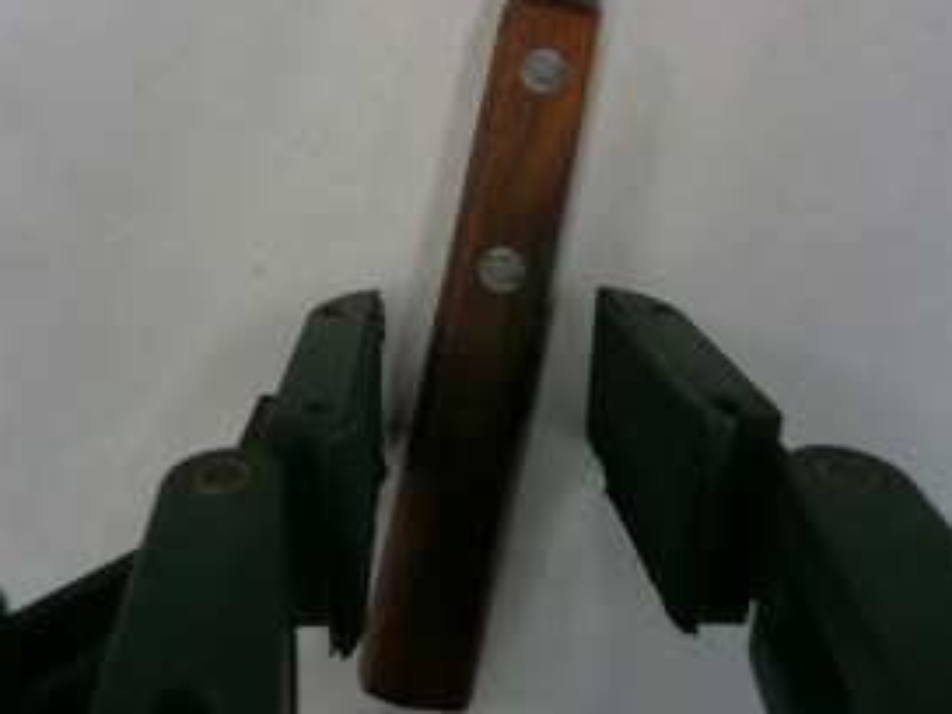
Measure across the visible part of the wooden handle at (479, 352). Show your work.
Actual span ≈ 1.4 cm
Edge pixels: (433, 343), (536, 364)
Span in pixels = √((536 - 433)² + (364 - 343)²) = 105 px
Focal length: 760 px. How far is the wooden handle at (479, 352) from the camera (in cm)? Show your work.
Depth = focal length · actual span / span in pixels = 760 · 1.4 / 105 = 10.1 cm
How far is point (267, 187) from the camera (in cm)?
11.2
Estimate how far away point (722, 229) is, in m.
0.11
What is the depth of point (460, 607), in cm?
10.4
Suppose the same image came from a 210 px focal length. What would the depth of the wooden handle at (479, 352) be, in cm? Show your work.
Depth = focal length · actual span / span in pixels = 210 · 1.4 / 105 = 2.8 cm
